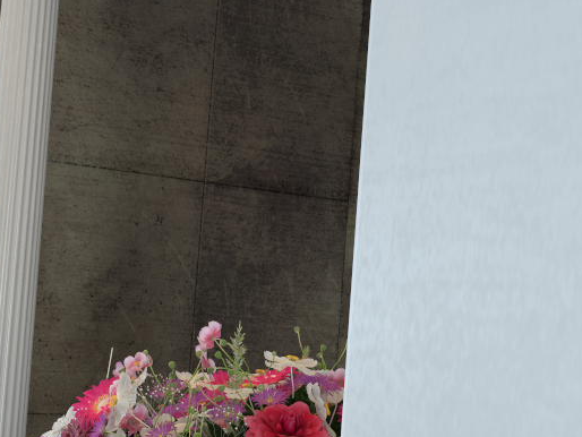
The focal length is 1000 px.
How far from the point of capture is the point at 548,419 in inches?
10.5

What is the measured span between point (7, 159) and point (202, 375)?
5.29ft

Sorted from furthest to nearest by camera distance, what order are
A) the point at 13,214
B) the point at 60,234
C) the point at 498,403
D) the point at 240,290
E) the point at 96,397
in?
the point at 240,290, the point at 60,234, the point at 13,214, the point at 96,397, the point at 498,403

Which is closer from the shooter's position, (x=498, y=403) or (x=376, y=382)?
(x=498, y=403)

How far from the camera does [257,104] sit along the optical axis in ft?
14.6

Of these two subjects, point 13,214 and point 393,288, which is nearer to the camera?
point 393,288

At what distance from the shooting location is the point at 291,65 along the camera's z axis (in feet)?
14.9

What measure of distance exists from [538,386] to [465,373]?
0.03m

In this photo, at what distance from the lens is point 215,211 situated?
14.2ft

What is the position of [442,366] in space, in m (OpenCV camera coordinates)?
(0.05, 0.04, 0.31)

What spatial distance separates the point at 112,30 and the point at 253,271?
1.19 m

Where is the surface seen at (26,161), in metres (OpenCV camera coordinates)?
(-0.71, -0.15, 2.66)

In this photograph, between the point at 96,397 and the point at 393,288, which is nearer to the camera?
the point at 393,288

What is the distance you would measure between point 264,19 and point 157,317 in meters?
1.40

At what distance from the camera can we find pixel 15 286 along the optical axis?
263 cm

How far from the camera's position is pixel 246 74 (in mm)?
4431

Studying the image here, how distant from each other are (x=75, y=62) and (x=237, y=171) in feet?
2.76

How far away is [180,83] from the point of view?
168 inches

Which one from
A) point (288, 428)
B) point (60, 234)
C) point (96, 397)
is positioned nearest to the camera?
point (288, 428)

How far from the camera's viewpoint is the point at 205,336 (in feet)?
3.72

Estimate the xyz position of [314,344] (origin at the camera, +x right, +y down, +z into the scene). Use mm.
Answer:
(104, 571, 4545)

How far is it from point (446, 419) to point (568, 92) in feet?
0.33

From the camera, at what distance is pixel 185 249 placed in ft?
13.9
